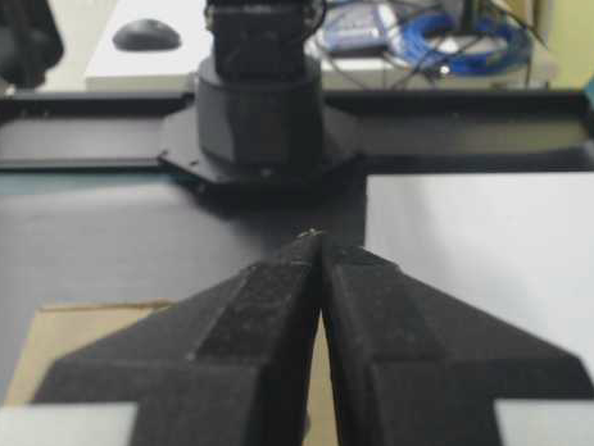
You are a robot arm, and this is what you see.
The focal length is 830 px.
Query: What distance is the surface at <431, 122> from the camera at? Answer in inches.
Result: Roughly 37.4 in.
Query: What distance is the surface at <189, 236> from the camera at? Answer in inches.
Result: Roughly 29.3 in.
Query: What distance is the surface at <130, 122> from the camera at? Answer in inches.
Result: Roughly 38.3 in.
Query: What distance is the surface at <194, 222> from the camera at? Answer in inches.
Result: Roughly 30.2 in.
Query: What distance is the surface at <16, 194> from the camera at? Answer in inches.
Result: Roughly 32.6 in.
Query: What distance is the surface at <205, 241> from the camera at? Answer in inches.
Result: Roughly 28.9 in.
